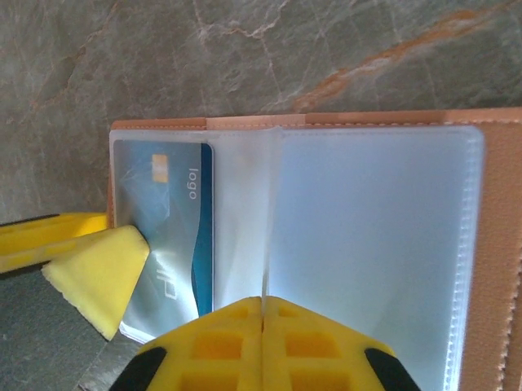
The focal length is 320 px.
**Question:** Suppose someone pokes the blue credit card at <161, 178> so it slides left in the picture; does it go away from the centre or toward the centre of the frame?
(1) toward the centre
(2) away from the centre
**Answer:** (2) away from the centre

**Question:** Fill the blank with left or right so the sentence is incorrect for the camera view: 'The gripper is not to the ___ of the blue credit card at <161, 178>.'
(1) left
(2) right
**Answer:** (2) right

